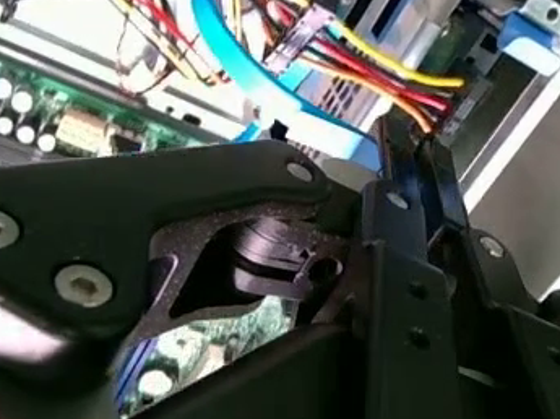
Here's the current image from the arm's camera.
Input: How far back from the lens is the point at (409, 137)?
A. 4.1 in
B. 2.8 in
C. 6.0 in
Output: C. 6.0 in
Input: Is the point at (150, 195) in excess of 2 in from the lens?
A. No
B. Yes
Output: B. Yes
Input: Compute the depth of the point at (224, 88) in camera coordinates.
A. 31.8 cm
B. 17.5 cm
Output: A. 31.8 cm
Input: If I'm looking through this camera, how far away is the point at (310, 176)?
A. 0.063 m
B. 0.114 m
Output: B. 0.114 m
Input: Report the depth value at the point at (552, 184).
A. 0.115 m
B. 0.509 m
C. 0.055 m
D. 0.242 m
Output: D. 0.242 m
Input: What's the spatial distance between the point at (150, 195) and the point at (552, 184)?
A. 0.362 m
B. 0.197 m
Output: B. 0.197 m
